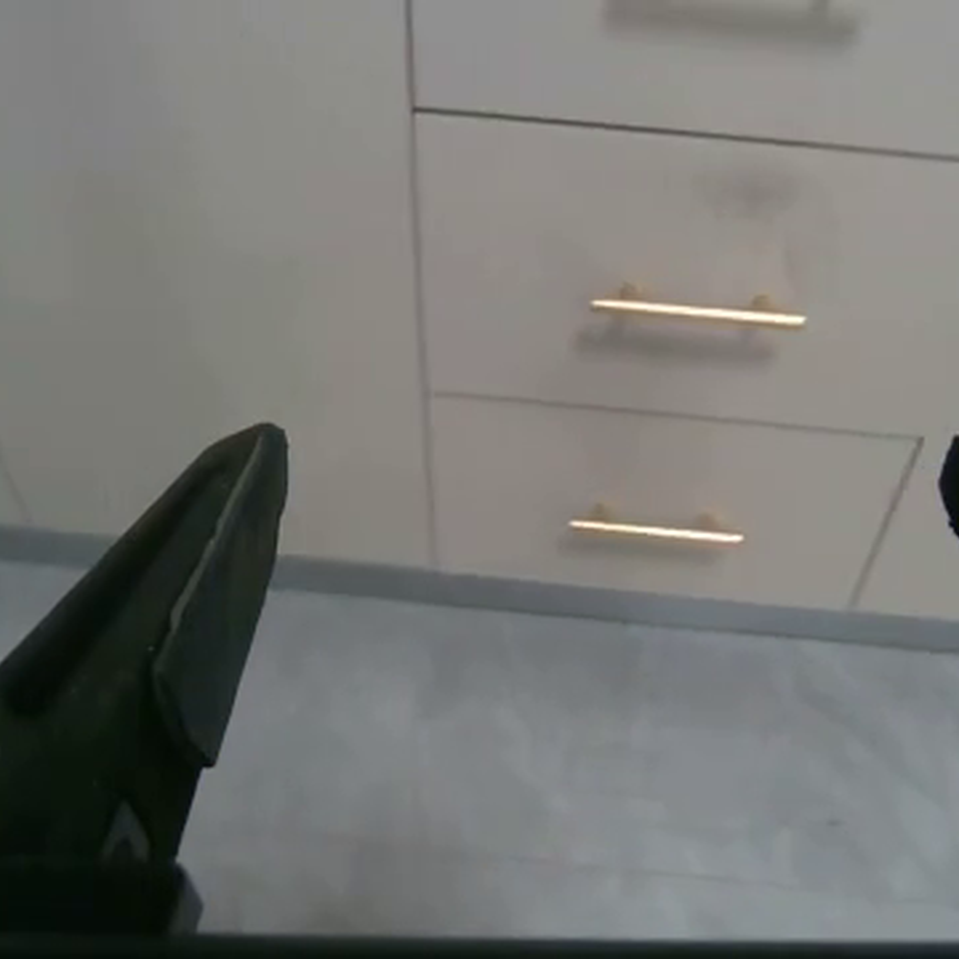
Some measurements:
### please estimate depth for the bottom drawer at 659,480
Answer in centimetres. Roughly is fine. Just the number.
72

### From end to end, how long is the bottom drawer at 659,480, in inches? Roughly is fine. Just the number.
15

